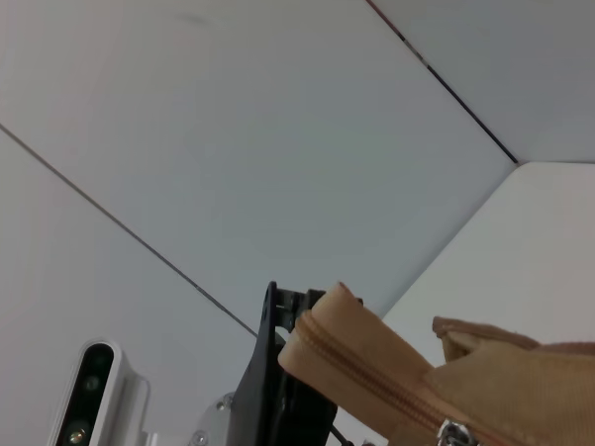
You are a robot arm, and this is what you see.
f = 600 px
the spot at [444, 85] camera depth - 0.762 metres.
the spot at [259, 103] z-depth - 0.714 metres.
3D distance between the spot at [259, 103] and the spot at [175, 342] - 0.305 metres.
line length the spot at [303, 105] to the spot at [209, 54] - 0.124 metres.
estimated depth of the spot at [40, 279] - 0.685 metres.
